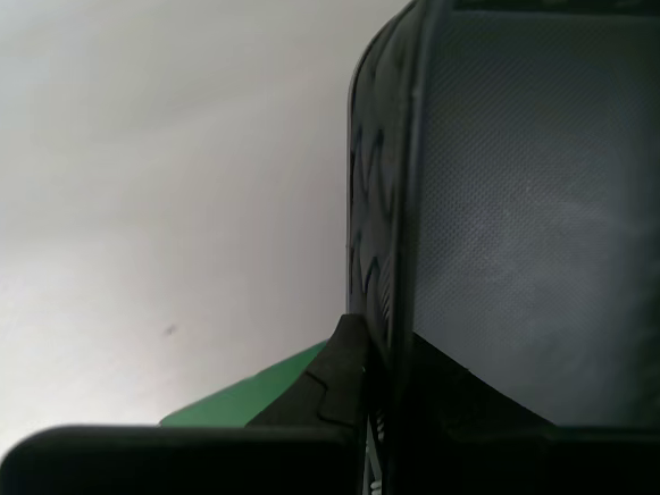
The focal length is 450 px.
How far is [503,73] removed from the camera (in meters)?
0.124

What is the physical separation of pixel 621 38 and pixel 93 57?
0.159m

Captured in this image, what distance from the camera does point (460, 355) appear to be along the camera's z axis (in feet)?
0.460

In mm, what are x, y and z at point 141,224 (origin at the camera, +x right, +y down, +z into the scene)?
(-65, -8, 152)

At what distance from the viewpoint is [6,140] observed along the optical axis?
0.141 m

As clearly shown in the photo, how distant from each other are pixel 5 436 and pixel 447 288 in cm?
16.2

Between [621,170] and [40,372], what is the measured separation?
205mm

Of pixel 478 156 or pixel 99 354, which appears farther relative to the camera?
pixel 99 354

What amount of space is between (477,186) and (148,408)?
0.460 feet

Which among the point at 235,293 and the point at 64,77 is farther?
the point at 235,293

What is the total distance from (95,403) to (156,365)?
25 mm

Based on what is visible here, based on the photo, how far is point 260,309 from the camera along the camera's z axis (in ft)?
0.564

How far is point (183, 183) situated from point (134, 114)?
0.087 ft

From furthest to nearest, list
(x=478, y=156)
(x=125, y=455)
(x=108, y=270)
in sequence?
(x=108, y=270), (x=478, y=156), (x=125, y=455)

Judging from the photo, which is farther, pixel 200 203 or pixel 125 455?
pixel 200 203

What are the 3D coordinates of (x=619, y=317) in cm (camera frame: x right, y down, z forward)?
(9.7, 2.3, 14.8)

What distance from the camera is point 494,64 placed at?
0.123 meters

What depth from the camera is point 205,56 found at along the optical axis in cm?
14.7

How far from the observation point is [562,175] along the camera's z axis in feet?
0.435

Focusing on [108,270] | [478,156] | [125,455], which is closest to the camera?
[125,455]

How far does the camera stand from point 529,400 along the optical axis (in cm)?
14.9

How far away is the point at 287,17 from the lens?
5.90 inches

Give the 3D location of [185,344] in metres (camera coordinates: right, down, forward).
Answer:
(-0.055, 0.037, 0.167)
